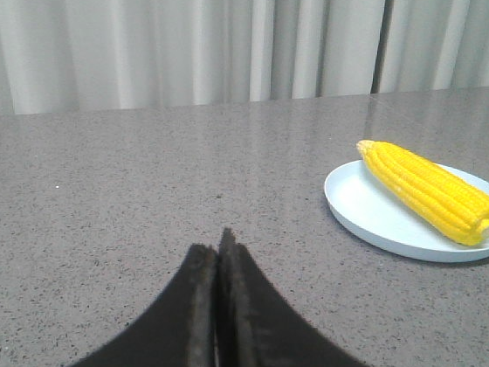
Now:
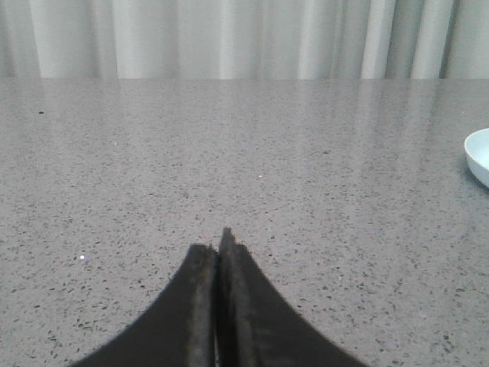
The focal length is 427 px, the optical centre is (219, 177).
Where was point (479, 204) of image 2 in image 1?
[334, 241]
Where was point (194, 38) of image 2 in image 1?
[90, 72]
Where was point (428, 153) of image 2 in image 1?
[300, 189]
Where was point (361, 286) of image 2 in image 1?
hidden
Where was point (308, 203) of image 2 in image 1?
hidden
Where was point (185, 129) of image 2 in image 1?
[90, 180]
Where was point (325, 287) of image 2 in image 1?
hidden
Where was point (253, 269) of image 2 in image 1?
on the gripper
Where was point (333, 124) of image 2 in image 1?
[224, 161]
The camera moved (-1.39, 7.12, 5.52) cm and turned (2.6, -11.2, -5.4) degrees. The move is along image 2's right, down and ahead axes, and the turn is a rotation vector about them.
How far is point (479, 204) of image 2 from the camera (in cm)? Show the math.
Same point in image 1: (334, 241)
Lens distortion: small
With the camera's turn undone = (334, 241) rotated by (-2.6, 11.2, 5.4) degrees = (423, 282)
Disparity in y = 282 - 204 = 78 px
Pixels from centre = 282 - 177 = 105 px
Depth = (focal length · move down - pixels from centre · move ahead) / disparity = (427 · 7.12 - 105 · 5.52) / 78 = (3040.24 - 579.6) / 78 = 2460.64 / 78 = 31.5 cm
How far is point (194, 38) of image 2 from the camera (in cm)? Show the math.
Same point in image 1: (90, 72)
Lens distortion: small
With the camera's turn undone = (90, 72) rotated by (-2.6, 11.2, 5.4) degrees = (187, 88)
Disparity in y = 88 - 38 = 50 px
Pixels from centre = 88 - 177 = -89 px
Depth = (focal length · move down - pixels from centre · move ahead) / disparity = (427 · 7.12 - (-89) · 5.52) / 50 = (3040.24 - (-491.28)) / 50 = 3531.52 / 50 = 70.6 cm
